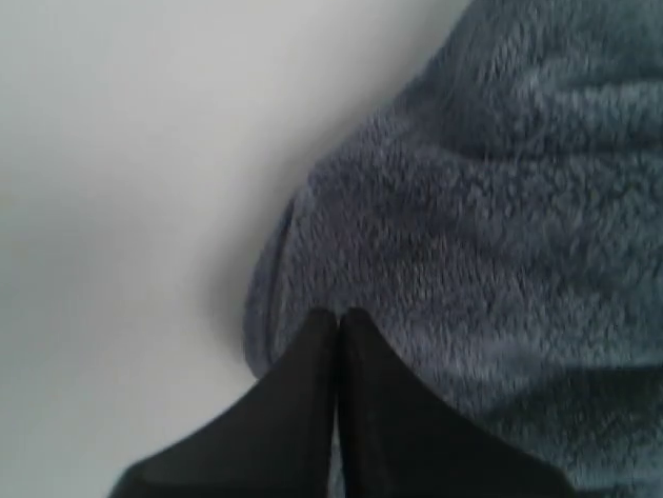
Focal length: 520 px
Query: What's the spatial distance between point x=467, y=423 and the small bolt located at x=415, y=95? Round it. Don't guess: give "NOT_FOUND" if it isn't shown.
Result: NOT_FOUND
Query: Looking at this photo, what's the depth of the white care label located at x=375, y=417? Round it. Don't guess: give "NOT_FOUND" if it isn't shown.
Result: NOT_FOUND
